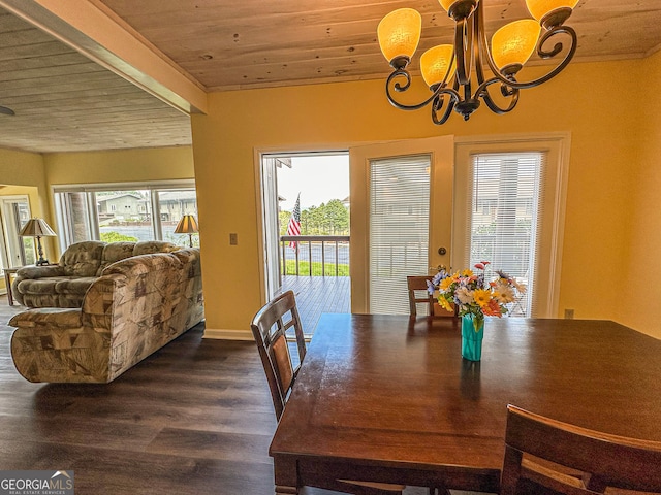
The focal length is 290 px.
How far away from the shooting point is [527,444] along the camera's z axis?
0.56 m

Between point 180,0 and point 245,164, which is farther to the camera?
point 245,164

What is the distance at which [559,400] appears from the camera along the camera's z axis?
3.03 feet

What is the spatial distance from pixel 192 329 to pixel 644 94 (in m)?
4.67

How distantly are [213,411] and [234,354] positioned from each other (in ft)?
2.65

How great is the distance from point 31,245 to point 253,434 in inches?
239

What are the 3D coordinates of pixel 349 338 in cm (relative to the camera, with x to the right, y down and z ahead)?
(9, 45, 141)

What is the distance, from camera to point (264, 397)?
2066mm

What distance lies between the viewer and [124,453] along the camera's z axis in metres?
1.59

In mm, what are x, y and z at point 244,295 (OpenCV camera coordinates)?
(-895, 499, 2965)

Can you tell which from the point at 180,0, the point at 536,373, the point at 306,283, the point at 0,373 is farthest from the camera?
the point at 306,283

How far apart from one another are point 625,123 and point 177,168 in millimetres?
5479

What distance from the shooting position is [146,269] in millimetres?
2363

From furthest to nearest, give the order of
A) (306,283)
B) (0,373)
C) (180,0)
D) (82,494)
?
1. (306,283)
2. (0,373)
3. (180,0)
4. (82,494)

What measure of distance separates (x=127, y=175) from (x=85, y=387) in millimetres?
3813

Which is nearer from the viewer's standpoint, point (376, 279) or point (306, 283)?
point (376, 279)

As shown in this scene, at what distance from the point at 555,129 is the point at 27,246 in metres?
7.87

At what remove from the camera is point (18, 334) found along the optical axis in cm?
213

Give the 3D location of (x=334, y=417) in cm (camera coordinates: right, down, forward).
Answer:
(1, 52, 88)

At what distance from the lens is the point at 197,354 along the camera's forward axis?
2725mm

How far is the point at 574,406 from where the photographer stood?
2.92 feet

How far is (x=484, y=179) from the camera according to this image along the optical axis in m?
2.46
